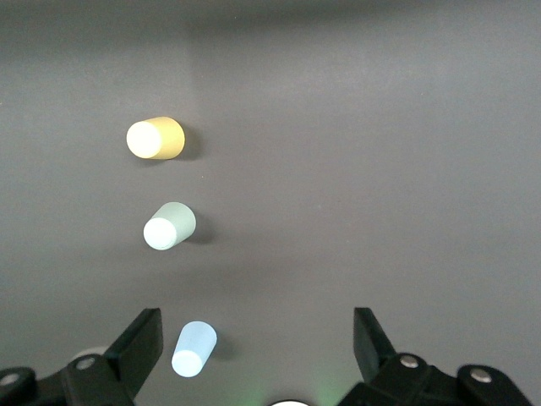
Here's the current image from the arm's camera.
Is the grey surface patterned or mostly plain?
The grey surface is mostly plain, with soft shadows on it.
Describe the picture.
Pale yellow, green and blue cylinders sit in a rough column on a grey surface, with black gripper fingers at the bottom edge.
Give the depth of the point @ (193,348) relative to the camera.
around 23.7 in
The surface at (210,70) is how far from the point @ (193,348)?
around 19.7 in
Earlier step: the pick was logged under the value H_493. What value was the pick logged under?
The pick was logged under H_493.
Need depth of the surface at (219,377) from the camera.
around 27.7 in
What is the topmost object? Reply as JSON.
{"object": "yellow cylinder"}
